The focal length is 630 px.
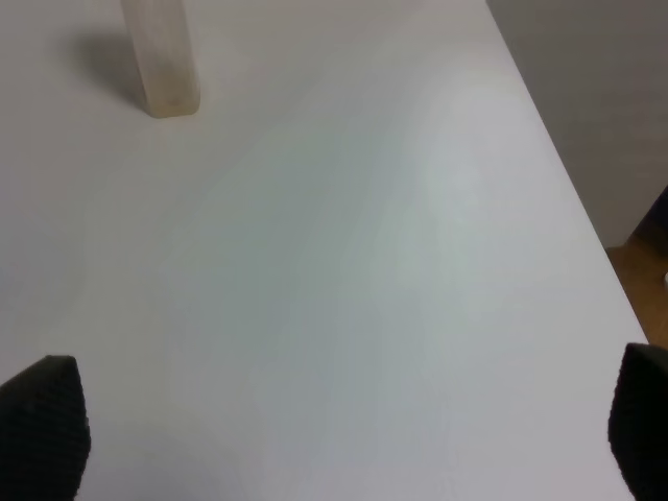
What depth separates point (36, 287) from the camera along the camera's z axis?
359 millimetres

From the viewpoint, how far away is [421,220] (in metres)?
0.415

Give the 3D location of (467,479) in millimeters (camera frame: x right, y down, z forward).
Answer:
(62, 108, 303)

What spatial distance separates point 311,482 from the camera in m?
0.297

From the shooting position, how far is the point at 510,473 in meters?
0.308

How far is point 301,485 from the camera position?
0.971ft

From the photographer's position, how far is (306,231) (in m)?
0.401

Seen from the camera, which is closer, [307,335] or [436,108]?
[307,335]

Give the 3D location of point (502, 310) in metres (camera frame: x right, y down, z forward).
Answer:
(0.097, 0.035, 0.373)

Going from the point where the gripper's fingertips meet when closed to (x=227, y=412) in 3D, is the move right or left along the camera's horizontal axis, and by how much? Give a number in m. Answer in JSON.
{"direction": "left", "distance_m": 0.057}

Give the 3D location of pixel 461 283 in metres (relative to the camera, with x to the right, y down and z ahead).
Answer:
(0.076, 0.019, 0.383)

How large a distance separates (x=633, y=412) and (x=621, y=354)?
0.881 feet

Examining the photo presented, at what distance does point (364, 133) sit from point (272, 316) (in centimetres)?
17.6

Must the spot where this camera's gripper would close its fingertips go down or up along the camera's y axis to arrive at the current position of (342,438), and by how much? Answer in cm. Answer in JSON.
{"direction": "down", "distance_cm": 6.2}

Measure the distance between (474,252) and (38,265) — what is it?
261 mm

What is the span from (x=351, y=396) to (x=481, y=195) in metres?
0.181

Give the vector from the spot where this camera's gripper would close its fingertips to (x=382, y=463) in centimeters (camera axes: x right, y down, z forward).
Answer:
(2.0, 7.2, 18.5)

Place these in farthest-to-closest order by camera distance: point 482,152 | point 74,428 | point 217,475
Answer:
1. point 482,152
2. point 217,475
3. point 74,428

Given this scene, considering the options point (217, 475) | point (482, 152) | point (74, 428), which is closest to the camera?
point (74, 428)

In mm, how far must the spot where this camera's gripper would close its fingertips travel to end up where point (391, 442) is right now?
205

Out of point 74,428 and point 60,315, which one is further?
point 60,315

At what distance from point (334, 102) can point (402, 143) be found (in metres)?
0.066

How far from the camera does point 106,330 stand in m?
0.344

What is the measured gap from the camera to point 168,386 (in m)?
0.325

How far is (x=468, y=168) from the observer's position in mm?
453

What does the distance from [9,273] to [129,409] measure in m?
0.115

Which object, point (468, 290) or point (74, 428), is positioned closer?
point (74, 428)
